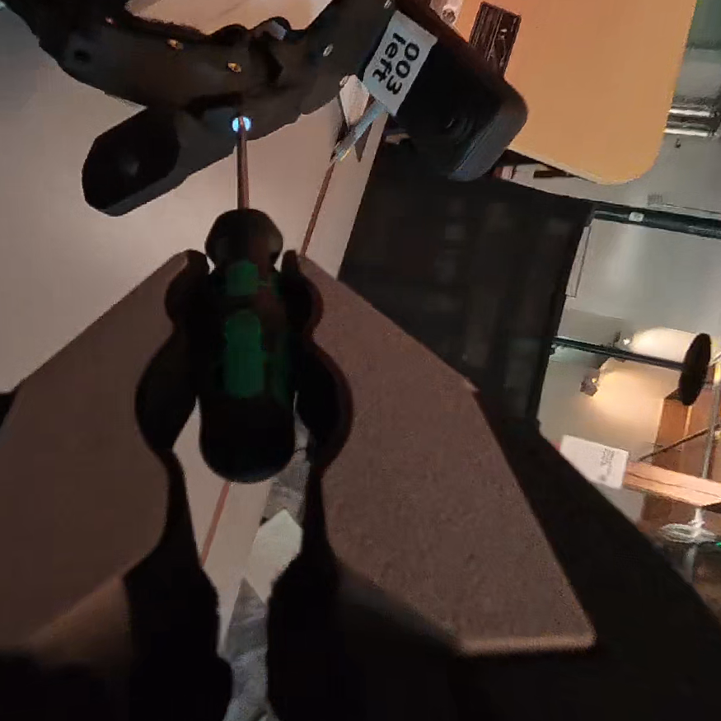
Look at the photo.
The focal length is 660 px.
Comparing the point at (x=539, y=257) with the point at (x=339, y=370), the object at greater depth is the point at (x=539, y=257).
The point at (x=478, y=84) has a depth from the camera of 292mm.
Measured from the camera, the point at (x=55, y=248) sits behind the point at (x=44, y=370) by 226mm.
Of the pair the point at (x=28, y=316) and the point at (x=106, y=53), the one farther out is the point at (x=28, y=316).
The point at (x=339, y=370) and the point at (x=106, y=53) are 145mm apart.
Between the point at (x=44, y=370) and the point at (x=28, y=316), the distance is 253mm.
